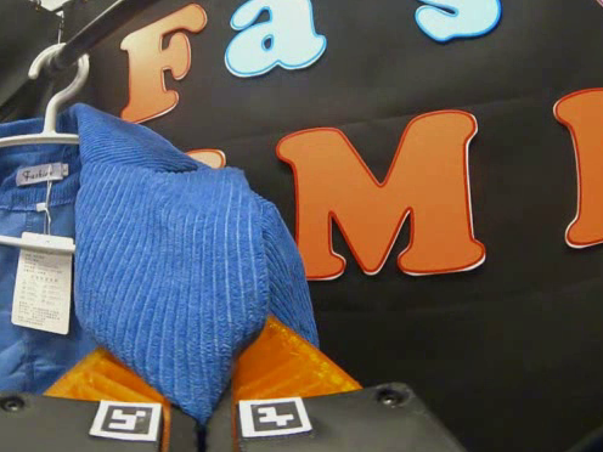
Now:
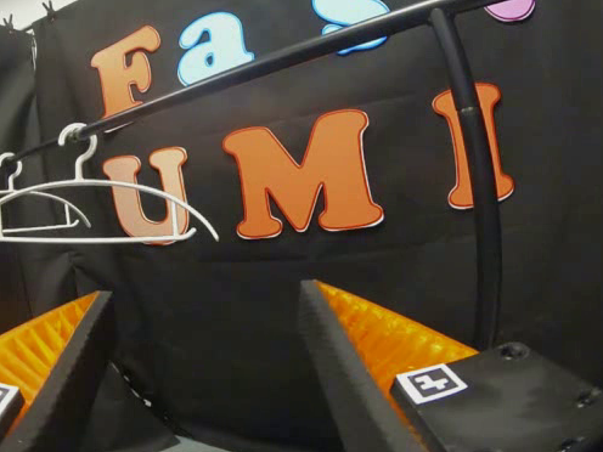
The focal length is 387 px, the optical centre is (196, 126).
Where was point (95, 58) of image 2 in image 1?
[126, 40]
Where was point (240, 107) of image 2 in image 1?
[303, 103]
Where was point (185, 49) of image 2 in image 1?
[237, 30]
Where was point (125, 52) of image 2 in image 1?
[163, 33]
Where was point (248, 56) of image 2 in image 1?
[318, 40]
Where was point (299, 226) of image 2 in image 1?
[370, 266]
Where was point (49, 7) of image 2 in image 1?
out of view
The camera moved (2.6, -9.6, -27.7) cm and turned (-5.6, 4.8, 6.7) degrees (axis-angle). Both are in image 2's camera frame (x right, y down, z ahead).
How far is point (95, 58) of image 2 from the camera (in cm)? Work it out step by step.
In image 1: (126, 40)
Lens distortion: too large to triangulate
Estimated depth ≈ 135.1 cm
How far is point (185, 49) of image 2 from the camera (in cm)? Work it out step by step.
In image 1: (237, 30)
Lens distortion: too large to triangulate
Estimated depth ≈ 117.5 cm
